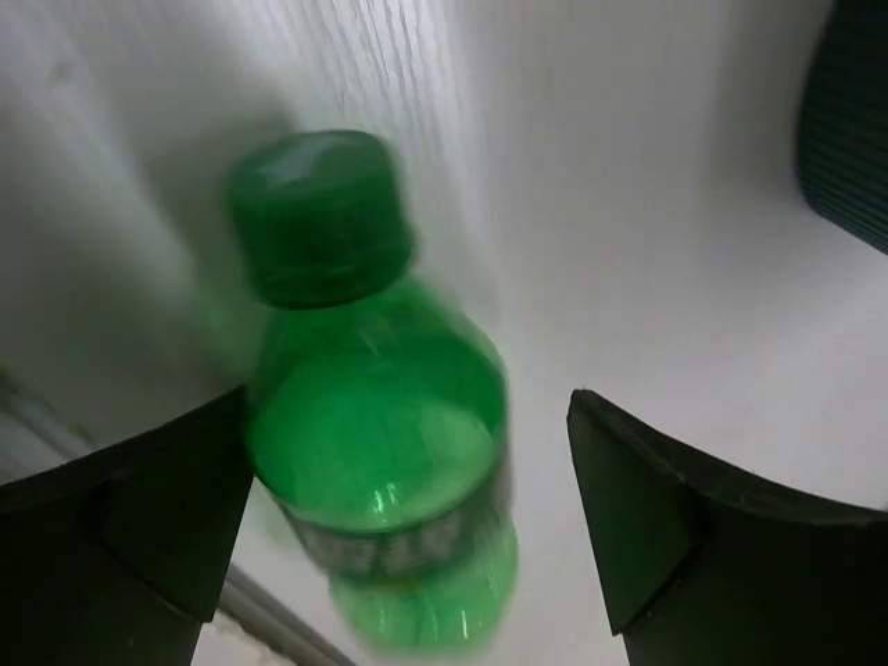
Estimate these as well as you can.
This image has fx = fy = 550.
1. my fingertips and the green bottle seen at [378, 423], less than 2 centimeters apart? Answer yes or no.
No
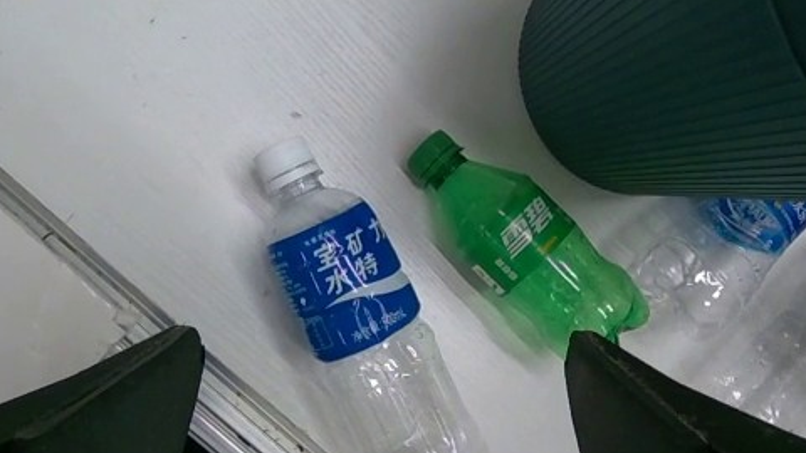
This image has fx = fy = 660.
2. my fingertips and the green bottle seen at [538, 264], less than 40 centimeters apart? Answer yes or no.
Yes
